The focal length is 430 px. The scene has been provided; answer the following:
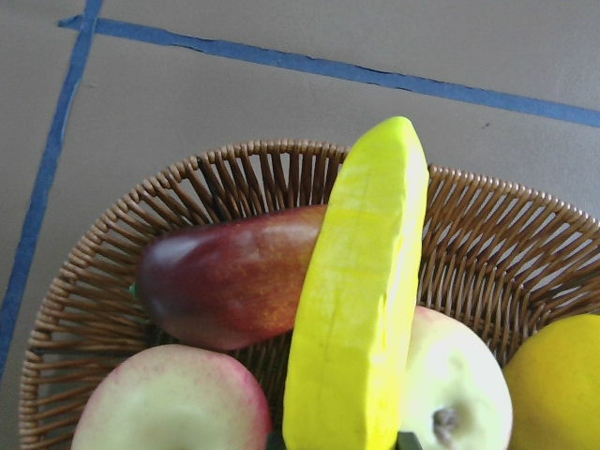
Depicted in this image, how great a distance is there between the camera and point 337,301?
0.375ft

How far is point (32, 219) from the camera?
0.24 meters

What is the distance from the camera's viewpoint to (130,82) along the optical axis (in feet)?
0.83

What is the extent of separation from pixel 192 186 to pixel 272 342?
0.09 metres

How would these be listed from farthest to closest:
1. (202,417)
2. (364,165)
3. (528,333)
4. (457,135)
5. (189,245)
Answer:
(457,135) → (528,333) → (189,245) → (202,417) → (364,165)

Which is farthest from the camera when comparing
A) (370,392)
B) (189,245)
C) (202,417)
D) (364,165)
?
(189,245)

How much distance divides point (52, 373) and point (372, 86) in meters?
0.22

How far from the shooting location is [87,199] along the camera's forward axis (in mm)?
243

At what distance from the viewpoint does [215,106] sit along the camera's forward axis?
25.2 cm

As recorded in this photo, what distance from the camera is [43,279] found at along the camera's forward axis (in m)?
0.24

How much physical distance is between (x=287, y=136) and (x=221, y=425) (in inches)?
6.15

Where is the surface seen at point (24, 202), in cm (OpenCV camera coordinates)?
(-15.4, -1.2, 24.1)

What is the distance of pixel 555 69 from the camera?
0.26 metres

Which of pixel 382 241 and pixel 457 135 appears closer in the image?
pixel 382 241

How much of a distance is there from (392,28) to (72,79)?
0.627 ft

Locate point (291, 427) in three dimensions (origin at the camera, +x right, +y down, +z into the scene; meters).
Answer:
(-0.003, 0.055, 0.117)

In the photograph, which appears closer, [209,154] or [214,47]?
[209,154]

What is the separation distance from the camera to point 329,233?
12.5 cm

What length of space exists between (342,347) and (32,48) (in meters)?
0.26

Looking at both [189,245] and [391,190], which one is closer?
[391,190]

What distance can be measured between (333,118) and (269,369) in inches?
5.67

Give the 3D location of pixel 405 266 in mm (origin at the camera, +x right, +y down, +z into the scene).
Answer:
(28, 12, 117)

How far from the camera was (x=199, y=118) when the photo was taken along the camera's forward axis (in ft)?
0.82
